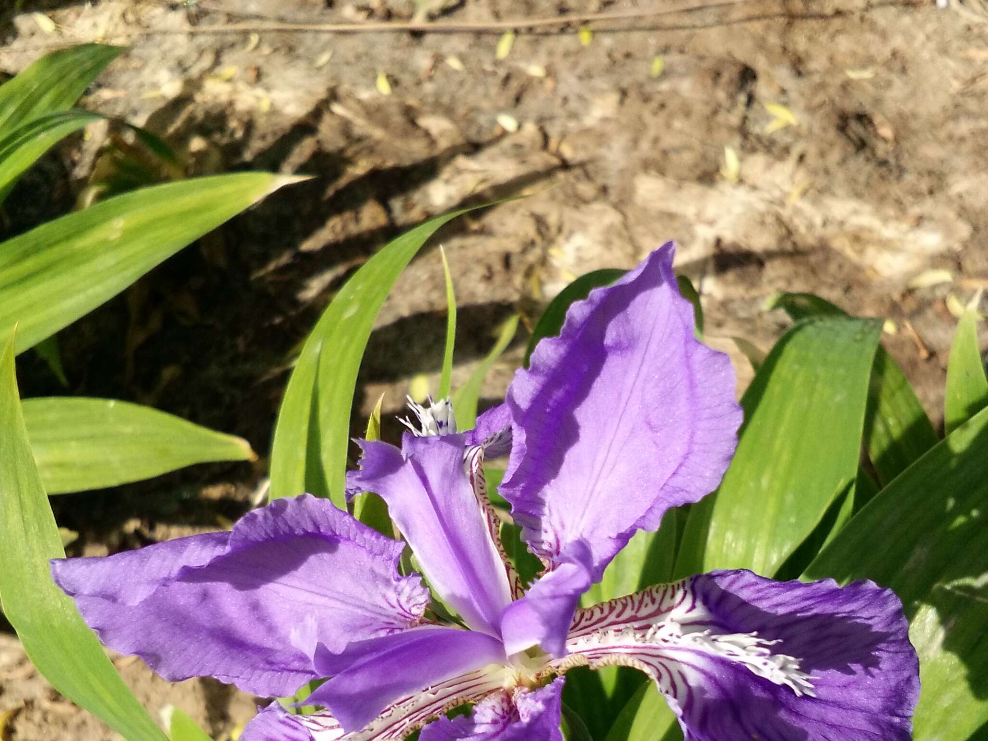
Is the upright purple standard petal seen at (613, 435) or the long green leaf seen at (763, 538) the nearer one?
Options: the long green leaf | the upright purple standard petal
the upright purple standard petal
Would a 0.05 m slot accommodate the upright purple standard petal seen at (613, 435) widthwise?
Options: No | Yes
Yes
